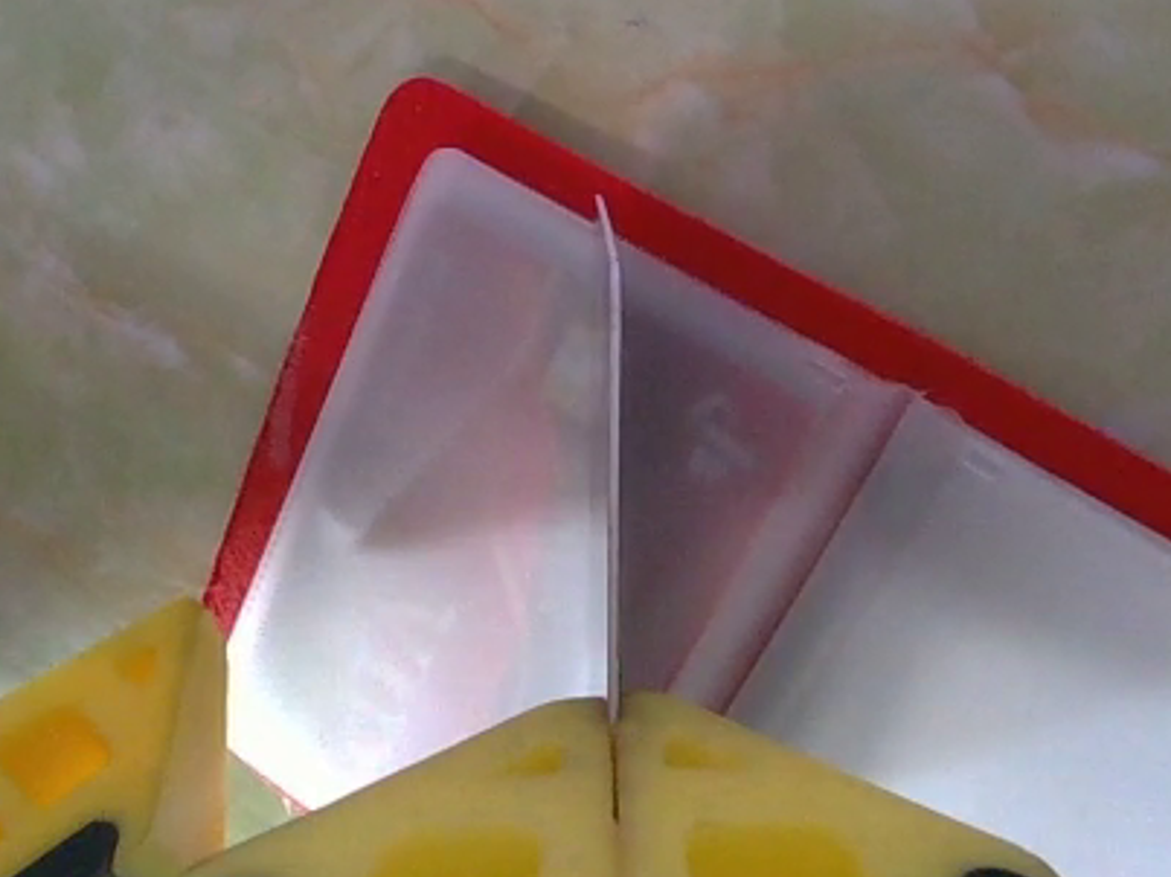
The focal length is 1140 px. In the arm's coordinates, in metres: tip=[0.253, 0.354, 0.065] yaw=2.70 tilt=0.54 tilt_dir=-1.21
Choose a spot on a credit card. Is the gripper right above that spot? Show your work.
Credit card: pixel (614, 460)
Where the gripper would land: (767, 589)
Offset right in the picture ≈ -0.018 m
Offset up in the picture ≈ 0.015 m
Picture right, in the arm's axes = (cos(yaw), sin(yaw)) = (cos(2.70), sin(2.70)) = (-0.904, 0.427)
Picture up, in the arm's axes = (-sin(yaw), cos(yaw)) = (-0.427, -0.904)
Move = offset right × picture right + offset up × picture up = -0.018 × (-0.904, 0.427) + 0.015 × (-0.427, -0.904) = (0.010, -0.021) m
Target = tip + move = (0.253, 0.354) + (0.010, -0.021) = (0.263, 0.333) m
Length of the move = √(0.010² + (-0.021)²) = 0.023 m
Lined up (within 0.02 m)? 0.023 ≥ 0.02, so no
